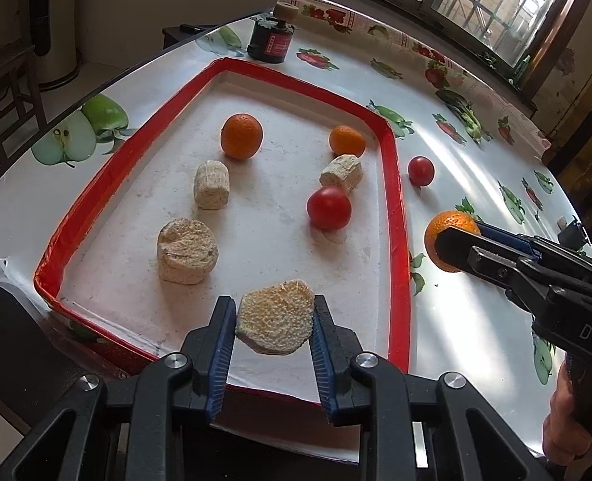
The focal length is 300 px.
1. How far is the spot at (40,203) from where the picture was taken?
145 mm
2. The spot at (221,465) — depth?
113 mm
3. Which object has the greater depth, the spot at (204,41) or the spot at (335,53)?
The spot at (335,53)
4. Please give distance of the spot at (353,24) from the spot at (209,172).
538 mm
